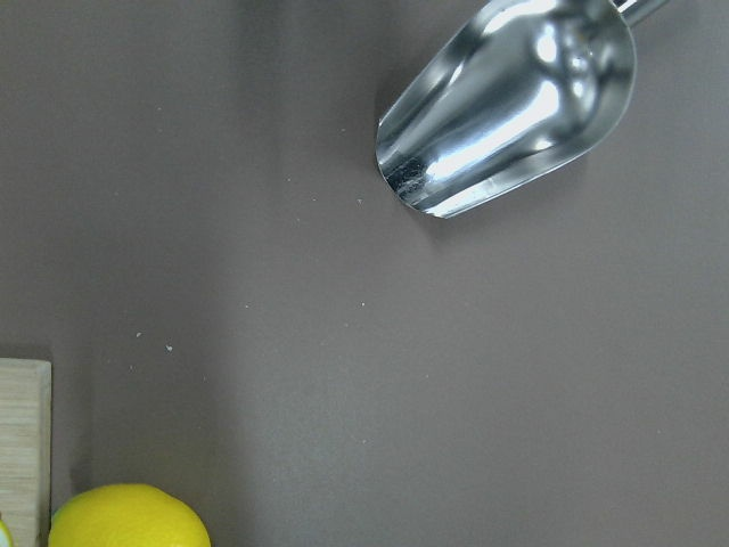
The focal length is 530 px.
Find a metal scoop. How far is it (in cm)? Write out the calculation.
Pixel: (527, 88)
Opposite edges: (462, 30), (586, 150)
Apparent size = sqrt((586 - 462)^2 + (150 - 30)^2) = 173 px
Actual size ≈ 9.7 cm
Distance from the camera = focal length * actual size / apparent size = 530 * 9.7 / 173 = 29.7 cm
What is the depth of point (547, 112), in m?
0.30
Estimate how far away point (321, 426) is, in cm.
33.0
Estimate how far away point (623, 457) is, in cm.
35.4
